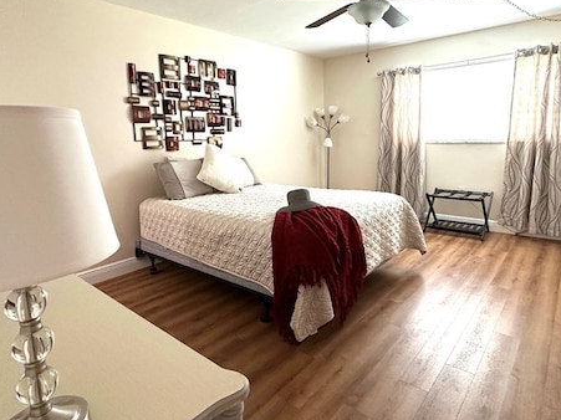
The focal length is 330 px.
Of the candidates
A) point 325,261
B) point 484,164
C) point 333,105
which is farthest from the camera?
point 333,105

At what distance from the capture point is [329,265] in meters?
1.99

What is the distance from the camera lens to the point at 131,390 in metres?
0.73

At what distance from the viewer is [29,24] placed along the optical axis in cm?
247

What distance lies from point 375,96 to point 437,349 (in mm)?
3697

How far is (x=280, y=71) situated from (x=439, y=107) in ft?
7.10

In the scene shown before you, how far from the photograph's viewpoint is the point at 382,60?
4.45m

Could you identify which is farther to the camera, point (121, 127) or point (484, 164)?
point (484, 164)

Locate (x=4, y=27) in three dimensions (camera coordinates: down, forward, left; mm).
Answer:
(-1310, 2380, 1964)

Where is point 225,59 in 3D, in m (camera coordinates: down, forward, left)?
(-1.75, 3.75, 0.62)

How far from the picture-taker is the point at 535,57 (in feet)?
10.9

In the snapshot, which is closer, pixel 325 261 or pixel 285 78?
pixel 325 261

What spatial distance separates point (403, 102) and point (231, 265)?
3311 millimetres

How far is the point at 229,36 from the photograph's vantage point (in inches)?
147

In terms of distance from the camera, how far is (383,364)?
183 centimetres

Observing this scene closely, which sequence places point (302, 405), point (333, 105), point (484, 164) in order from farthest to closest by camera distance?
point (333, 105) → point (484, 164) → point (302, 405)

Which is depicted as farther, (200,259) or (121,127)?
(121,127)

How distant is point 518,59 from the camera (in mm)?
3427

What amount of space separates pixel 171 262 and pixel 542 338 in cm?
300

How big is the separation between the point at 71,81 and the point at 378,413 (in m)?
3.13

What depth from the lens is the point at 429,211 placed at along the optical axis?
4.13 metres

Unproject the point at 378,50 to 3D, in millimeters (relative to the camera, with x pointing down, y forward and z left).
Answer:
(-2242, 4449, -1379)

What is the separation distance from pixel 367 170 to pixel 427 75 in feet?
5.05
